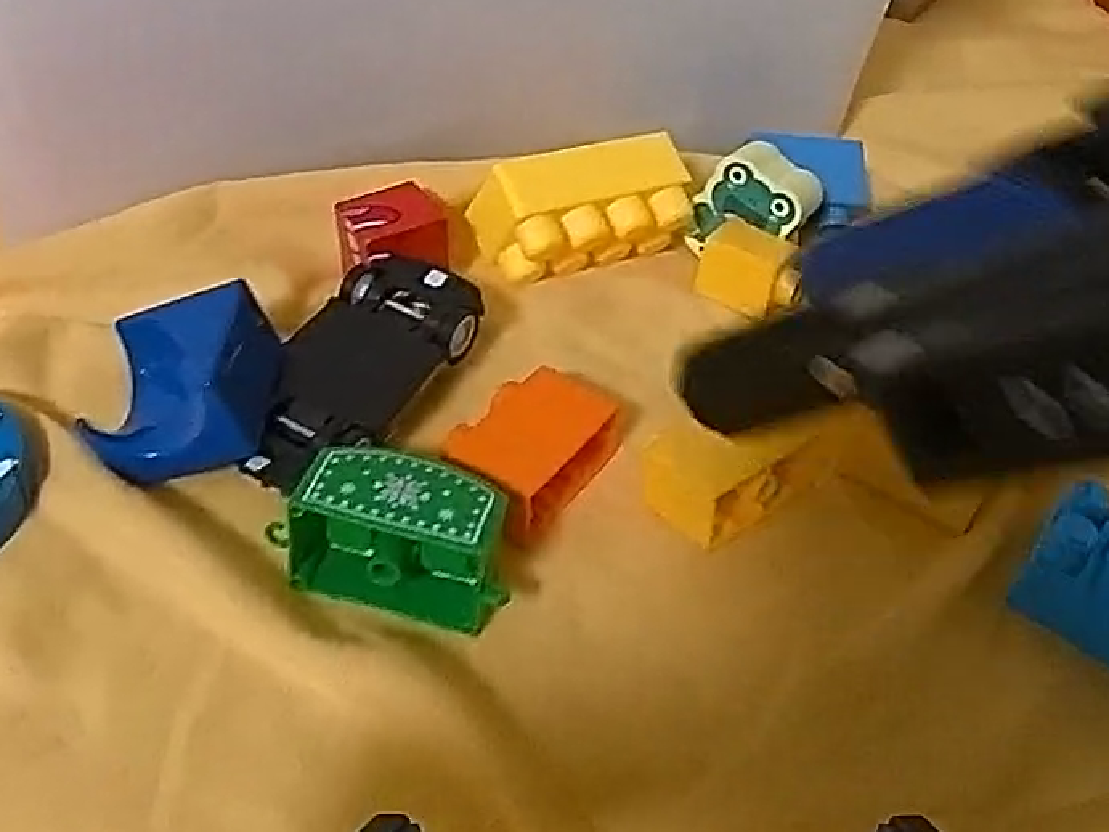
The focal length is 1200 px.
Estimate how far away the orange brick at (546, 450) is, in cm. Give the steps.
Physical size ≈ 2.5 cm
Edge pixels: (496, 391), (582, 493)
Size in pixels = sqrt((582 - 496)^2 + (493 - 391)^2) = 133 px
Depth = focal length * physical size / size in pixels = 1200 * 2.5 / 133 = 22.6 cm
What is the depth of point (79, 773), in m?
0.171
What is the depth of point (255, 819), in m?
0.172
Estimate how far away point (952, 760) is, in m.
0.199
